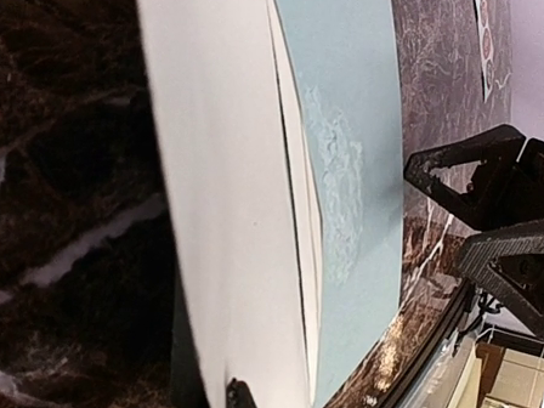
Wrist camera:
Q1. I need the actual distance from pixel 102,381 to pixel 434,312, not the on-screen one. Roughly is fine.
A1. ~334 mm

Q2. I need the actual distance from pixel 57,350 to pixel 528,61, not the on-screen one. Roughly is fine.
A2. ~775 mm

Q3. I need the actual distance from pixel 148,294 to pixel 434,243, not the on-screen one. Roughly is fine.
A3. ~253 mm

Q4. How far does the camera sit from pixel 528,61? Roughly is fine.
A4. ~606 mm

Q5. Report the depth value at pixel 148,294. Roughly is fine.
A5. ~99 mm

Q6. Pixel 102,381 — depth? Roughly is fine.
A6. ~91 mm

Q7. Distance from camera to pixel 434,243 minus distance to pixel 169,134: what is it? Roughly is fine.
A7. ~210 mm

